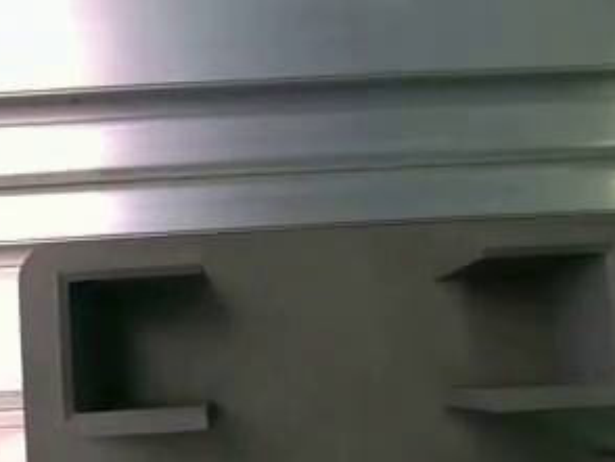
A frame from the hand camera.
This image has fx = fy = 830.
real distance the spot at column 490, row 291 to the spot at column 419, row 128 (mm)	48
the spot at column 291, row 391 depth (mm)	212
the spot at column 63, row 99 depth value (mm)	225
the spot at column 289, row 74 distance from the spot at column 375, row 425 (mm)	97
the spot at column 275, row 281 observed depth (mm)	217
